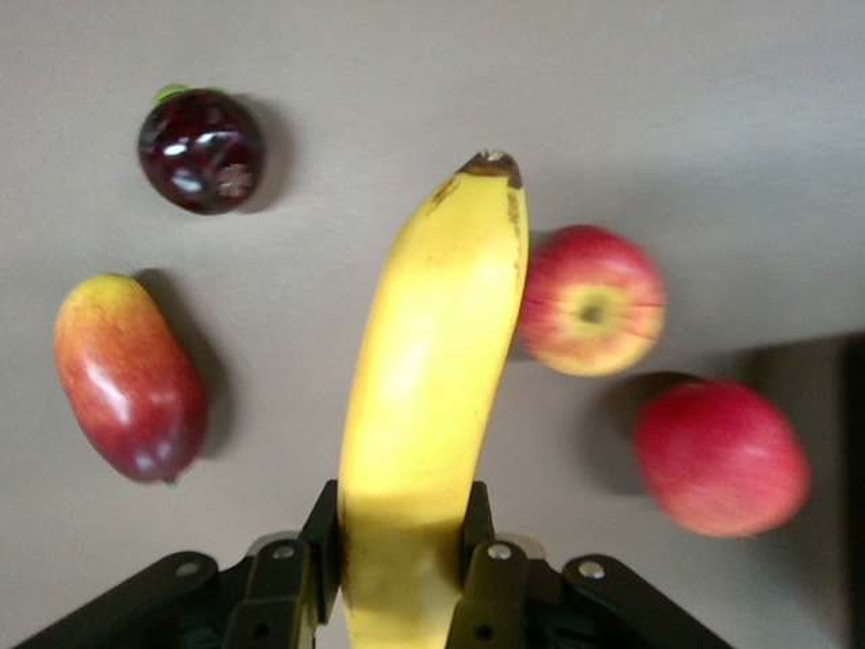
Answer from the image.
If the banana seen at (x=449, y=294) got shoved toward the red apple seen at (x=722, y=463), would it move to the right from the camera's view? Yes.
Suppose I rotate this shot 90° counterclockwise to make it portrait. Will the banana seen at (x=449, y=294) sit higher or lower in the frame than the red apple seen at (x=722, y=463)? Lower.
After exchanging the positions of the red apple seen at (x=722, y=463) and the banana seen at (x=449, y=294), would the camera see the banana seen at (x=449, y=294) as the more distant of the two? Yes.
If both were the same real size, which would look smaller in the photo: the banana seen at (x=449, y=294) or the red apple seen at (x=722, y=463)? The red apple.
